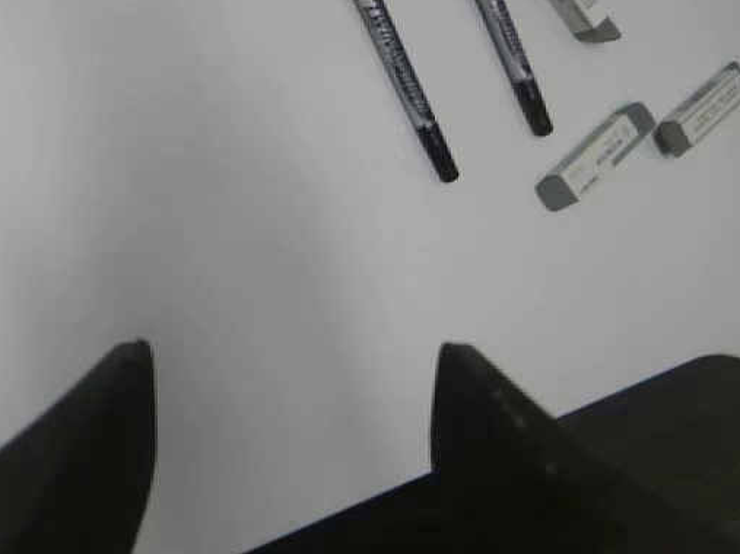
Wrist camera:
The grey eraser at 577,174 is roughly 0.018 m across.
